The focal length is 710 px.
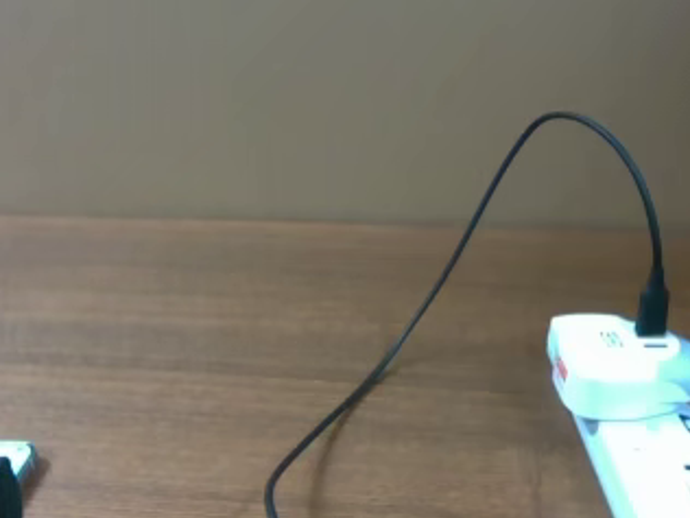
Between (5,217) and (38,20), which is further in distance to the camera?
(5,217)

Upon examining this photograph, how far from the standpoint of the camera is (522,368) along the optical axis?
1.423 ft

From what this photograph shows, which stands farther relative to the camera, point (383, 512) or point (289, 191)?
point (289, 191)

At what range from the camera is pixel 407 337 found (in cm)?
46.6

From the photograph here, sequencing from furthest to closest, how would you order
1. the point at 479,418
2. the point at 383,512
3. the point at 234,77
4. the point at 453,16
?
the point at 234,77 → the point at 453,16 → the point at 479,418 → the point at 383,512

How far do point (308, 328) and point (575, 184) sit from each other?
278mm

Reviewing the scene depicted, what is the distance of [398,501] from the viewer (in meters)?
0.34

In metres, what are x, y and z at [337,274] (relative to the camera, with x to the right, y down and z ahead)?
(-0.005, 0.012, 0.547)

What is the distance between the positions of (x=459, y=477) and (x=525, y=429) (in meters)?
0.05

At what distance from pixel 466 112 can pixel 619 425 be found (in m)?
0.32

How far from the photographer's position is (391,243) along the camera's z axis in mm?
593

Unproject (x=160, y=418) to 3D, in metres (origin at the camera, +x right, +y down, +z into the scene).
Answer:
(-0.102, 0.089, 0.398)

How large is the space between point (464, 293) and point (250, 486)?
23.1 centimetres

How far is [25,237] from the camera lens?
61.6 centimetres

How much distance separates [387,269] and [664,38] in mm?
283

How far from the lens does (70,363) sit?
448 millimetres

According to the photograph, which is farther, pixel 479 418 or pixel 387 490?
pixel 479 418

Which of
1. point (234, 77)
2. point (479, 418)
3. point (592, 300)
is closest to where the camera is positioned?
point (479, 418)

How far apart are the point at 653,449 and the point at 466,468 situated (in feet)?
0.30

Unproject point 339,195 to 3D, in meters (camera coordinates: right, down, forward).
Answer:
(-0.004, -0.056, 0.627)

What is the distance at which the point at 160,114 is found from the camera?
1.988ft

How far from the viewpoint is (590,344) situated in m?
0.36

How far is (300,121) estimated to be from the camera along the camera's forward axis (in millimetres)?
598
